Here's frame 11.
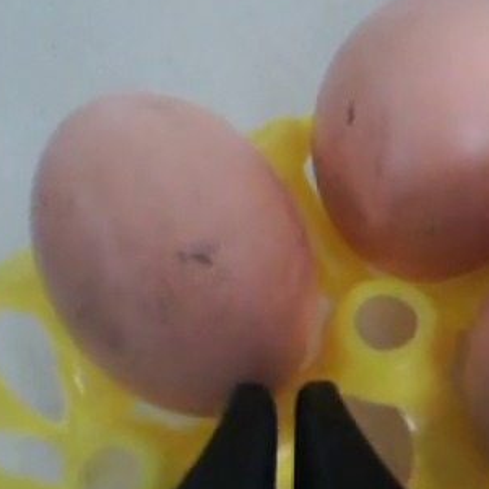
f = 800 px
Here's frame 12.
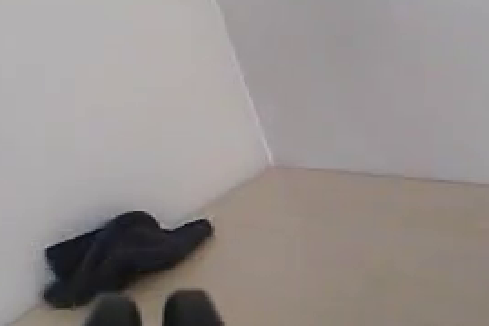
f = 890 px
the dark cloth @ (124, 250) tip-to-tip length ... 0.193 m
